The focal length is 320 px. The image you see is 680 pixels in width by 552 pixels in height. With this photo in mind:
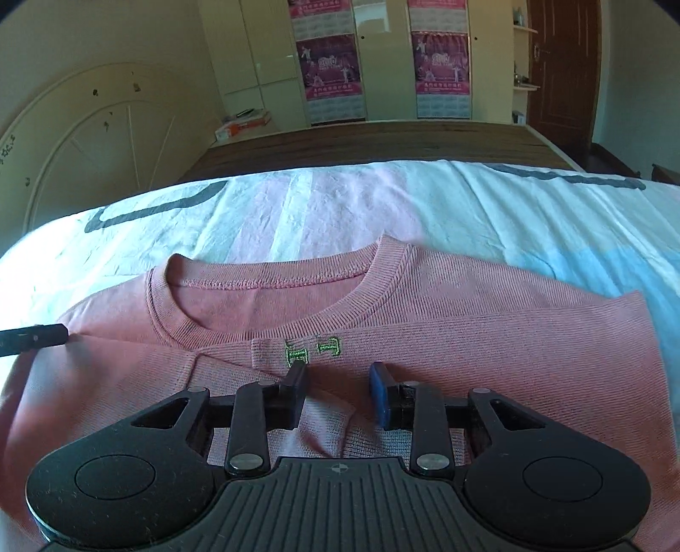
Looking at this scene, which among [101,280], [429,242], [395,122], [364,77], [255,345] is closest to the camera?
[255,345]

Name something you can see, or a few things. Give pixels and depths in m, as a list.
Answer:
- small pink sweater (488, 322): 0.164 m

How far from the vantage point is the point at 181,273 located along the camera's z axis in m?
0.234

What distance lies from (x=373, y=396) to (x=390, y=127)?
163.9 cm

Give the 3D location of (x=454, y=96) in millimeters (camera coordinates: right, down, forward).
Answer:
(780, -1359, 1779)

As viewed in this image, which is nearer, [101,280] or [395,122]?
[101,280]

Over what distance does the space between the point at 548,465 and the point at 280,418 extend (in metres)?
0.076

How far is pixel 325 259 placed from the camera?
0.730 feet

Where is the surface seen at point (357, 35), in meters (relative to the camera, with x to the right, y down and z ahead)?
(0.106, -1.653, 1.535)

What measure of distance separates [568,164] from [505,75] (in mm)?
1126

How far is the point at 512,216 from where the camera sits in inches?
9.11

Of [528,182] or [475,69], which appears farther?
[475,69]

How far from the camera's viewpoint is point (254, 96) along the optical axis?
1.861 m

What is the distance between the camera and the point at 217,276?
22.7 centimetres

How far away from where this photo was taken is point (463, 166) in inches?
11.74

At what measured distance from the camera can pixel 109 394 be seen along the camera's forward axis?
147 millimetres

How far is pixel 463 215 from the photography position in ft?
0.791

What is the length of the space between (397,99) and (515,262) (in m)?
2.111
